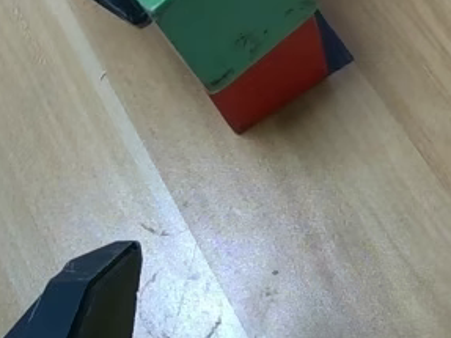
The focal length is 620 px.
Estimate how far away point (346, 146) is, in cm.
21.2
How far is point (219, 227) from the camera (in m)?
0.214
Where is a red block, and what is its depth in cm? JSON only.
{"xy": [293, 66], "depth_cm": 20.1}
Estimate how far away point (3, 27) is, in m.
0.253
